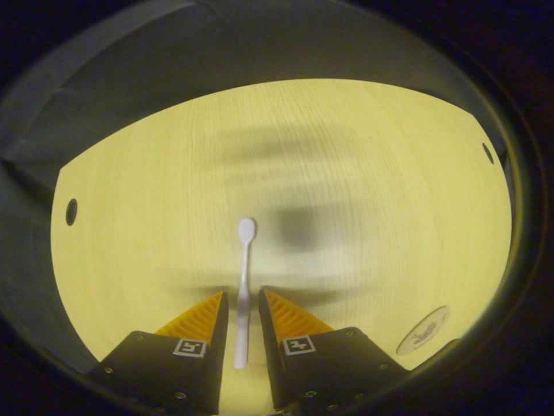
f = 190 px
estimated depth of pixel x=245, y=170	0.20 m
Euclidean distance pixel x=130, y=249 to pixel x=113, y=243	0.04 m
pixel x=113, y=243 depth value	0.19 m
